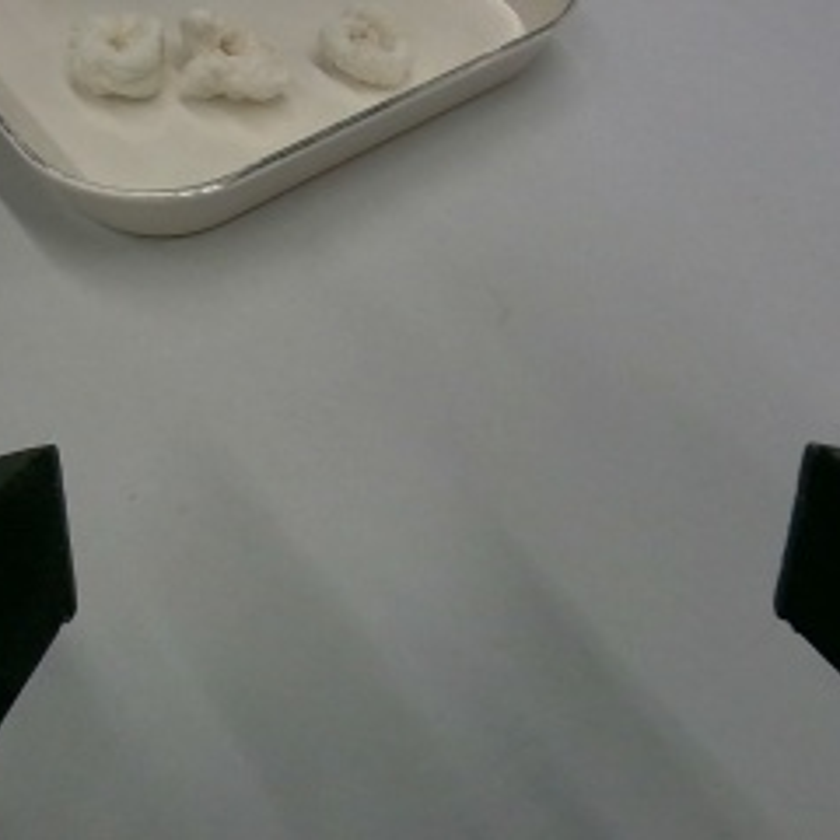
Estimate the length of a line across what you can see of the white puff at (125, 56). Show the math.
True size ~ 2.2 cm
Endpoints: (68, 56), (162, 56)
Size in the image = 162 - 68 = 94 px
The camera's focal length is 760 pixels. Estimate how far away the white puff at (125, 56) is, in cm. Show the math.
Depth = focal length * true size / size in the image = 760 * 2.2 / 94 = 17.8 cm
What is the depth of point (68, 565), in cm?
9.1
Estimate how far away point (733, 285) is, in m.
0.17
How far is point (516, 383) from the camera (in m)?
0.15
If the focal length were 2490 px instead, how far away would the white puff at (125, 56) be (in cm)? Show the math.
Depth = focal length * true size / size in the image = 2490 * 2.2 / 94 = 58.3 cm
